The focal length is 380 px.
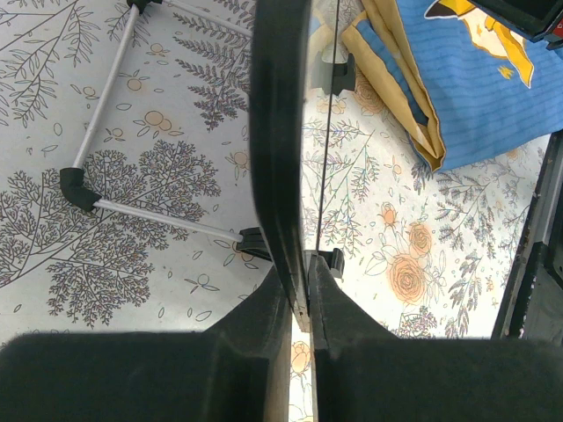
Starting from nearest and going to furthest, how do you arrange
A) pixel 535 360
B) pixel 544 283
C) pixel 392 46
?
1. pixel 535 360
2. pixel 392 46
3. pixel 544 283

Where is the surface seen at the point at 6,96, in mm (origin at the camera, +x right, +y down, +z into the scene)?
(-144, -60, 207)

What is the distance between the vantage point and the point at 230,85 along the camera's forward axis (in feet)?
0.903

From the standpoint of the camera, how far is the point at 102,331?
0.196 meters

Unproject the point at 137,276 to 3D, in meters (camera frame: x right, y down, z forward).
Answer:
(-0.078, 0.036, 0.211)

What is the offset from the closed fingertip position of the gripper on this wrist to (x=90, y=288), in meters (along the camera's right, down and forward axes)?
(-0.106, 0.020, 0.050)

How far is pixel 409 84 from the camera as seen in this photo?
0.342 meters

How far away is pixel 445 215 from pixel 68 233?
30.2 cm

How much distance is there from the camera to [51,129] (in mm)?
212

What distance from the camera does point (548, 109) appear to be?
1.633 feet

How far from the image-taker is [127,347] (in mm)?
34

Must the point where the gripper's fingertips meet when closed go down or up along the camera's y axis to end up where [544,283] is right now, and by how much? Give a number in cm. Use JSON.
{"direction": "down", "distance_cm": 5.8}

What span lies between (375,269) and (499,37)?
41.3 centimetres

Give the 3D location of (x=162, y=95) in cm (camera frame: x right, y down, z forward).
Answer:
(-7.6, -7.4, 24.8)

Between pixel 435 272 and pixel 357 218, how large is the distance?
9.2 cm

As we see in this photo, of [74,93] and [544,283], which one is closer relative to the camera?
[74,93]

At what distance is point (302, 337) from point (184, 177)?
0.127 metres

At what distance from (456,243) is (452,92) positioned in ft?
0.486

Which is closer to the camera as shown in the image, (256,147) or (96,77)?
(256,147)

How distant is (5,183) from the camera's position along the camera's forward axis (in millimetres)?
196

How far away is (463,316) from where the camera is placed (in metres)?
0.320

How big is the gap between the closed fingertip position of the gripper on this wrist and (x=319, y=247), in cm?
12.4

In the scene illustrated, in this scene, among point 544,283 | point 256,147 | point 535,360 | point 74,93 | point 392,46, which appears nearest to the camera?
point 535,360

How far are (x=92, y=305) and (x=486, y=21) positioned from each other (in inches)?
21.38

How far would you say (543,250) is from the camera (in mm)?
401

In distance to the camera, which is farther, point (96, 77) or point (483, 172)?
point (483, 172)

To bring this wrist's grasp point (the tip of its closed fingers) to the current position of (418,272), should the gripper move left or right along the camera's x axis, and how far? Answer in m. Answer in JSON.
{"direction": "right", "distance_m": 0.107}
